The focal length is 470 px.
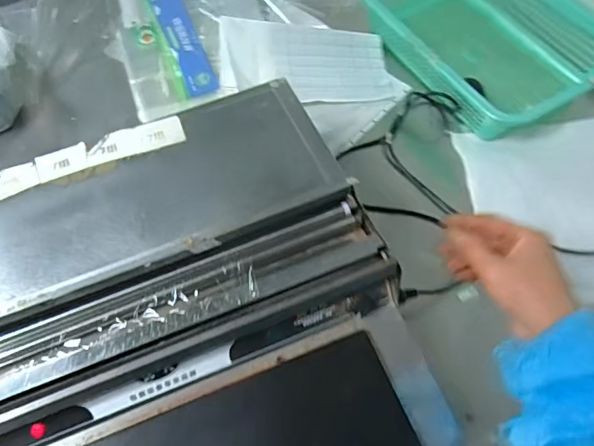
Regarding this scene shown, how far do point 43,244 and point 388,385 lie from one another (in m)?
0.382

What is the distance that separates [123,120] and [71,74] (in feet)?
0.490

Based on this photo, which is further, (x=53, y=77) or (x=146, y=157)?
(x=53, y=77)

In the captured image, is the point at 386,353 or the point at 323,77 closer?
the point at 386,353

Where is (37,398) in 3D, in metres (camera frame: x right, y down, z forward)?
(-0.243, 0.165, 0.410)

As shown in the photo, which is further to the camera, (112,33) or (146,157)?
(112,33)

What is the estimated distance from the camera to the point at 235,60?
0.743 m

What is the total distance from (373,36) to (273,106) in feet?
1.314

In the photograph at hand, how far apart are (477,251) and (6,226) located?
0.474 meters

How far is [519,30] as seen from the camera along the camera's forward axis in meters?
0.919

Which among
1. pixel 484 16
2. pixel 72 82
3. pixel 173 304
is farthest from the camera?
pixel 484 16

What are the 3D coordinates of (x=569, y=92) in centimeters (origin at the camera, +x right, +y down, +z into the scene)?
(38.6, -19.0, 74.6)

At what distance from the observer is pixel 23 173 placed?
19.74 inches

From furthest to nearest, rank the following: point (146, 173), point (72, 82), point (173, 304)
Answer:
point (72, 82)
point (146, 173)
point (173, 304)

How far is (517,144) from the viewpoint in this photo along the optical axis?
805 millimetres

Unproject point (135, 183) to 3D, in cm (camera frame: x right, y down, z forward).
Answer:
(-18.1, -4.4, 50.0)

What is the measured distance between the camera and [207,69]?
78.3cm

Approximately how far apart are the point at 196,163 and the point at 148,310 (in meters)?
0.175

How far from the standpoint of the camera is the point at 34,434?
1.412ft

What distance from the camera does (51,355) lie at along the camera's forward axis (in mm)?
420

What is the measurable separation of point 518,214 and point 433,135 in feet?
0.638

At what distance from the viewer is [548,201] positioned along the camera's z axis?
77.0 cm

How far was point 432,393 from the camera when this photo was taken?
20.54 inches
